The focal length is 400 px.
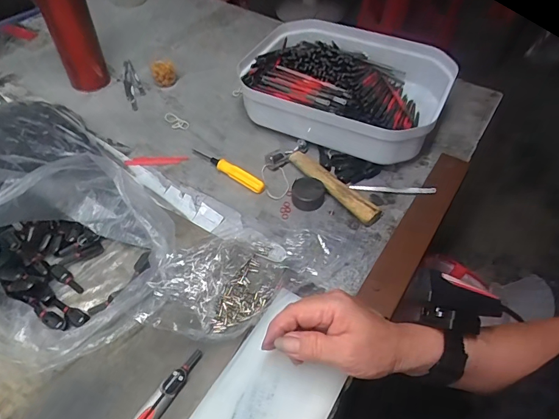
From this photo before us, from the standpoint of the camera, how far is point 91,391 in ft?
1.138

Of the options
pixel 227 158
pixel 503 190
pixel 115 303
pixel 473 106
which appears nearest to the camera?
pixel 115 303

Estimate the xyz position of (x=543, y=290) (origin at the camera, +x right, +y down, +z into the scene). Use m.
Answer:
(0.491, 0.150, 0.744)

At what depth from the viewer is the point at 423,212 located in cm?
46.4

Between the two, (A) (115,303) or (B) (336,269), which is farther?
(B) (336,269)

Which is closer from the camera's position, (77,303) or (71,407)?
(71,407)

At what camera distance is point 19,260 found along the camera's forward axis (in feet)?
1.328

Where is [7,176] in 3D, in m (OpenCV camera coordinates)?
(-0.260, -0.031, 0.382)

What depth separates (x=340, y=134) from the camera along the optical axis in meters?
0.496

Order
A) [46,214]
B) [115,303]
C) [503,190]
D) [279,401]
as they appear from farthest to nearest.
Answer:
[503,190] → [46,214] → [115,303] → [279,401]

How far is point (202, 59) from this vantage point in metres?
0.692

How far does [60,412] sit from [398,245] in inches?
13.66

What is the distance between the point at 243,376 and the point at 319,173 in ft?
0.840

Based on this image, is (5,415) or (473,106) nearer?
(5,415)

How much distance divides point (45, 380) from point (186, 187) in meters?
0.250

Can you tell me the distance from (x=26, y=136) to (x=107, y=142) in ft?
0.397

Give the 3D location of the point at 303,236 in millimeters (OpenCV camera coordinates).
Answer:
(27, 30, 442)

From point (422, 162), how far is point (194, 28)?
534 millimetres

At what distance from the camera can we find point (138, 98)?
622mm

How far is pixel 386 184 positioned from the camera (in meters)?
0.496

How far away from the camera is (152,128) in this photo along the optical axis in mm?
573

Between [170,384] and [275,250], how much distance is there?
16.9 centimetres

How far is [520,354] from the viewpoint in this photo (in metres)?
0.333
